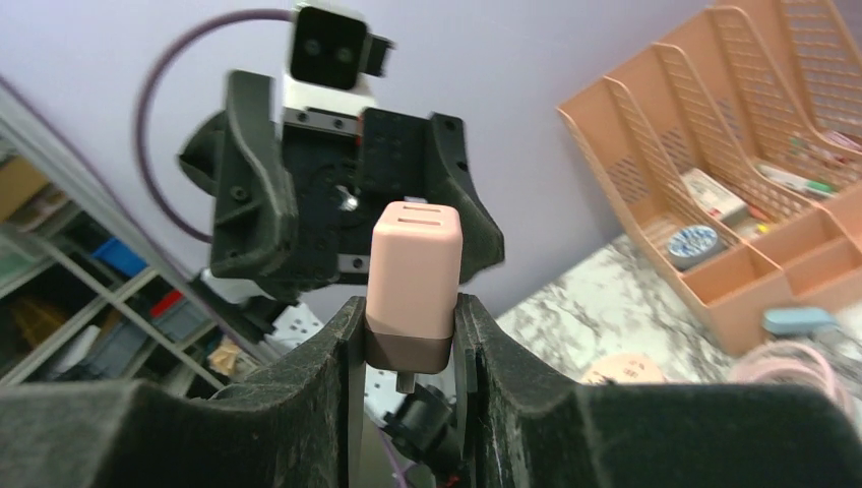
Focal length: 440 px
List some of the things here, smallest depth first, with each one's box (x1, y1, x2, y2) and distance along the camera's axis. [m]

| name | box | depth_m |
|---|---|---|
| teal plastic object | [762, 307, 839, 337] | 0.450 |
| tape roll | [667, 225, 724, 270] | 0.574 |
| orange plastic organizer | [719, 0, 862, 137] | 0.582 |
| white box | [682, 168, 748, 227] | 0.665 |
| orange plastic organizer | [558, 0, 862, 355] | 0.667 |
| metal shelf | [0, 268, 158, 386] | 1.889 |
| teal plastic object | [0, 250, 33, 285] | 2.109 |
| blue storage bin | [91, 238, 146, 278] | 2.133 |

